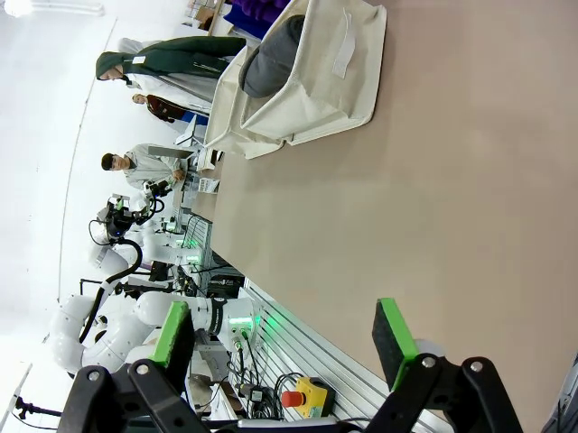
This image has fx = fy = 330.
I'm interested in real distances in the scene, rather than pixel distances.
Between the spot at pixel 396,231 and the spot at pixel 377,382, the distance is 33 cm.
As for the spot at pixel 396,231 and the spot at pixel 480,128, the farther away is the spot at pixel 396,231.
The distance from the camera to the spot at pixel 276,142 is 72 cm.
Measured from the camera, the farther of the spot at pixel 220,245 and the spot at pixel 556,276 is the spot at pixel 220,245.
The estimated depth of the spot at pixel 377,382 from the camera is 54 cm.
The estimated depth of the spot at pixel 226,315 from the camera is 104 cm.
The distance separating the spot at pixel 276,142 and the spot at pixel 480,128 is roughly 50 cm.
